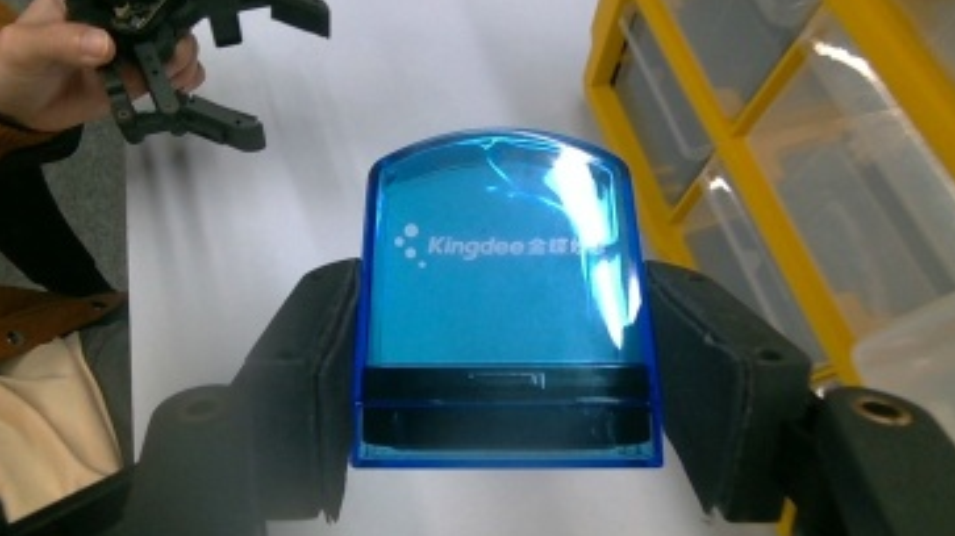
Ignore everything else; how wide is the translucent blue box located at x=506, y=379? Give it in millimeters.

about 44 mm

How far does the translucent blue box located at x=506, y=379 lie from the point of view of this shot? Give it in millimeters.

about 84 mm

